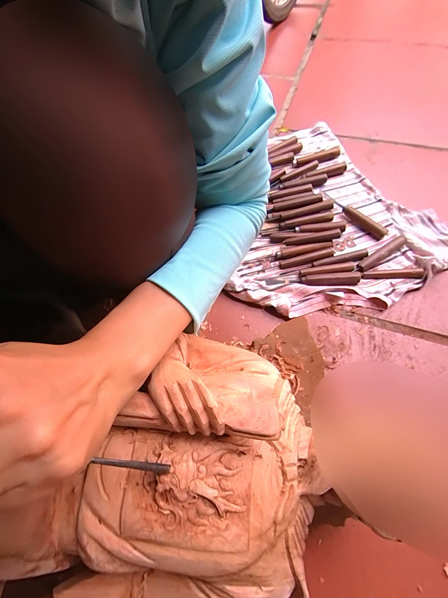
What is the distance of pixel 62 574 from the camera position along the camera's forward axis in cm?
36.0

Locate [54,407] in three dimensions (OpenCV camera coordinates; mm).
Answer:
(-73, 47, 116)

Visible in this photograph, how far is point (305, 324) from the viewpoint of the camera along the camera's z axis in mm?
418

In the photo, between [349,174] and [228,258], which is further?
[349,174]

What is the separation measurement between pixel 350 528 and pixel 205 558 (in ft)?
0.942

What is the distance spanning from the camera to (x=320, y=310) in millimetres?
506

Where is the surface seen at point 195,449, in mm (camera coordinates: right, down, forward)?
(-20, 108, 193)

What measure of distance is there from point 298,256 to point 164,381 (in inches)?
17.12

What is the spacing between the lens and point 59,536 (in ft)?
0.604

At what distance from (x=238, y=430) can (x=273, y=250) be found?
17.52 inches

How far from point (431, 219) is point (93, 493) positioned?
28.92 inches

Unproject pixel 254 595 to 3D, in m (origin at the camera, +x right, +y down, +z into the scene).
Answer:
(0.021, 0.209, 0.191)

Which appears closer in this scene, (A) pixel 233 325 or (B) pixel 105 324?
(B) pixel 105 324

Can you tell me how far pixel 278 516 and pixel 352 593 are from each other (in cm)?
27.5

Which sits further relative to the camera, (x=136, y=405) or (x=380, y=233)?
(x=380, y=233)

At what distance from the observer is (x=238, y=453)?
0.676ft

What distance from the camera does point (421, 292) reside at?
0.514m

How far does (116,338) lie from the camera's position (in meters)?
0.169

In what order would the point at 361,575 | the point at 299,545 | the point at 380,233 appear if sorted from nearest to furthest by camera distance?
1. the point at 299,545
2. the point at 361,575
3. the point at 380,233

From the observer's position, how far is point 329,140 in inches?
28.70

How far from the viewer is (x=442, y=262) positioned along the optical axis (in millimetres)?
495

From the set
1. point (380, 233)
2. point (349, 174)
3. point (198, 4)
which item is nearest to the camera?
point (198, 4)
